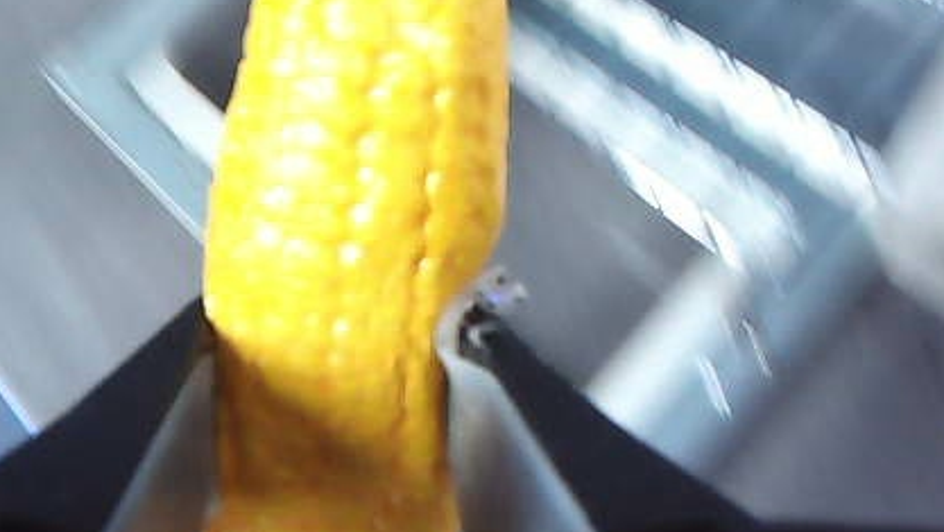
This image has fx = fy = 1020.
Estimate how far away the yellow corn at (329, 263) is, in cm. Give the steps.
Actual span ≈ 3.1 cm
Endpoints: (205, 249), (473, 280)
Span in pixels = √((473 − 205)² + (280 − 249)²) = 270 px
Distance = focal length × actual span ÷ span in pixels = 1020 × 3.1 ÷ 270 = 11.7 cm
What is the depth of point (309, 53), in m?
0.112
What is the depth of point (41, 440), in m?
0.091
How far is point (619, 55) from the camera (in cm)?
41.3
